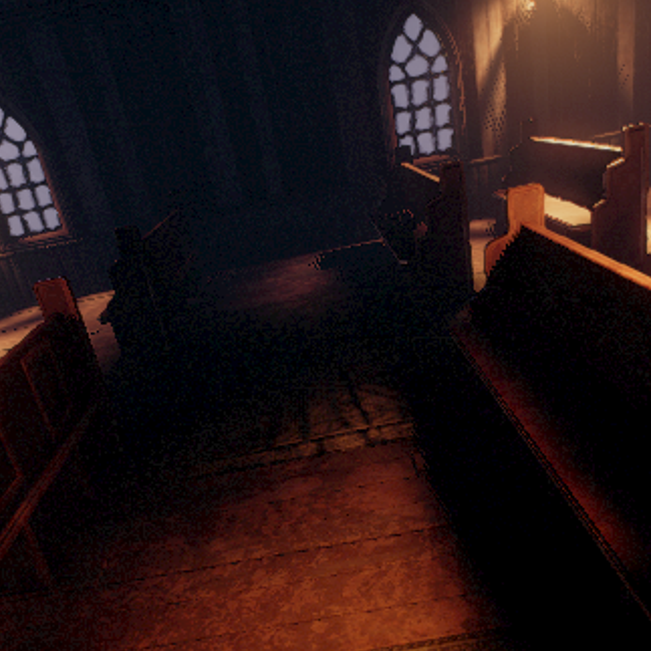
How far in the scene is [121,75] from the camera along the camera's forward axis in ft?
31.0

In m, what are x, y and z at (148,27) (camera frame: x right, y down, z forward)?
(-2.42, -3.97, 9.28)

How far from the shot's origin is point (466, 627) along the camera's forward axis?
2.52m

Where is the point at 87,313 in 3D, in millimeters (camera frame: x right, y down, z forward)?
(-3355, -124, 9107)

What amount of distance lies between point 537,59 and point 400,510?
8235 millimetres

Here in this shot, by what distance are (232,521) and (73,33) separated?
26.7 ft

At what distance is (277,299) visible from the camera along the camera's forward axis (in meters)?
7.95

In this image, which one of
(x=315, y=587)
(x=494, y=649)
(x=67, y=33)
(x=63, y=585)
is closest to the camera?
(x=494, y=649)

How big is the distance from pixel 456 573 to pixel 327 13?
27.6ft

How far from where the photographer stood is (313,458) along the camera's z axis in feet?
13.4

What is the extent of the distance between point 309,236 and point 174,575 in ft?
24.6

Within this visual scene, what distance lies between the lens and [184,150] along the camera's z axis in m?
9.76

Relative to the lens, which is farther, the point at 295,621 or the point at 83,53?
the point at 83,53

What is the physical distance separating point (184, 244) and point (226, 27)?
3.10 meters

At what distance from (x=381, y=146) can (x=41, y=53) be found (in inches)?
192

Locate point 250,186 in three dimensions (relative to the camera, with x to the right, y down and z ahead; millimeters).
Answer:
(-1127, -2012, 9953)

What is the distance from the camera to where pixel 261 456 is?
4.17 meters

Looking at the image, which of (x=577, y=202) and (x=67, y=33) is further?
(x=67, y=33)

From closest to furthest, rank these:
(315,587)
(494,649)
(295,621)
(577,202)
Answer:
(494,649) < (295,621) < (315,587) < (577,202)

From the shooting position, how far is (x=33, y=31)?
9227 millimetres

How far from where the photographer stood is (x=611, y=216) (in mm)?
6412

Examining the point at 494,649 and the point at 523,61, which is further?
the point at 523,61

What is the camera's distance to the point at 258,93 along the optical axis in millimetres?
9594
